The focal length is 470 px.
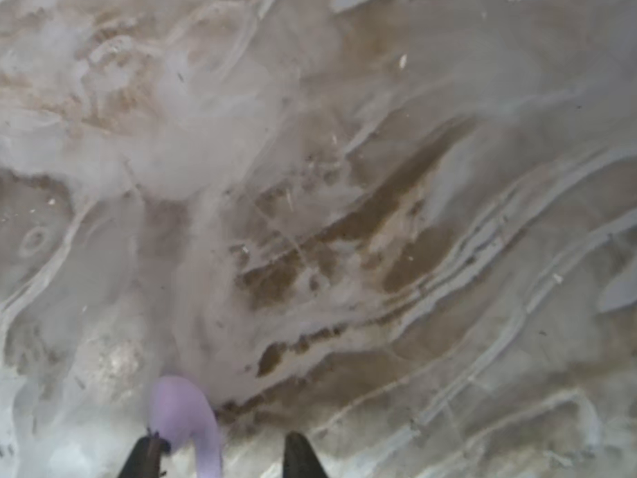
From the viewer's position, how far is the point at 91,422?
0.117 metres

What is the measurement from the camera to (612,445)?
0.140 m

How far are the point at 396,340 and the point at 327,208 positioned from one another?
3.6cm

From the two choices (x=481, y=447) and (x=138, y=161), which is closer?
(x=138, y=161)

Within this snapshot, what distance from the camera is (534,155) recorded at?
12.2 cm

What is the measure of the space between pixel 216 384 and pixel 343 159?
0.062 meters

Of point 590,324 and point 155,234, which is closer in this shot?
point 155,234

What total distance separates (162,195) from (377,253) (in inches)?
2.15

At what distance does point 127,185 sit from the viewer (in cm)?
10.7

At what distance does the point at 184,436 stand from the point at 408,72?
10.2 cm

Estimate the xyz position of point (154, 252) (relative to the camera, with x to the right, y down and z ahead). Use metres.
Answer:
(-0.041, 0.003, 0.112)

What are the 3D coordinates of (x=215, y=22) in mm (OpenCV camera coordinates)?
(-24, -48, 104)

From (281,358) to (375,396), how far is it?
2.6cm

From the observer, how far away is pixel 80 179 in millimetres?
105

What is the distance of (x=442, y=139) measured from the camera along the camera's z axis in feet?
0.387

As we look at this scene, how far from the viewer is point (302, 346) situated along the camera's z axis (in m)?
0.122

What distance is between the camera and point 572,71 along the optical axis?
120 mm

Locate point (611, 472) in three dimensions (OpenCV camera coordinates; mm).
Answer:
(71, 54, 142)

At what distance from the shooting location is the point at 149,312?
114 millimetres
